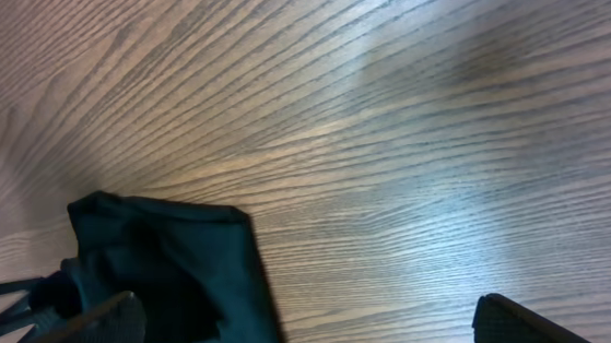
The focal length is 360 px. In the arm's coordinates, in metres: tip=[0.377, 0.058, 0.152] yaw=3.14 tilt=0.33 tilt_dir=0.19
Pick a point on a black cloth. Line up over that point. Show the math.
Black cloth: at (169, 250)
Spot straight below the gripper: (388, 125)
Offset right in the picture ~ -0.186 m
Offset up in the picture ~ -0.137 m
Picture right, in the arm's axes = (cos(yaw), sin(yaw)) = (cos(3.14), sin(3.14)) = (-1.000, 0.002)
Picture up, in the arm's axes = (-sin(yaw), cos(yaw)) = (-0.002, -1.000)
Move = offset right * picture right + offset up * picture up = -0.186 * (-1.000, 0.002) + (-0.137) * (-0.002, -1.000) = (0.186, 0.137) m
New position = tip + move = (0.377, 0.058) + (0.186, 0.137) = (0.563, 0.195) m
Distance to move = sqrt(0.186**2 + 0.137**2) = 0.231 m
Lined up to begin with (within 0.02 m)? 0.231 >= 0.02, so no
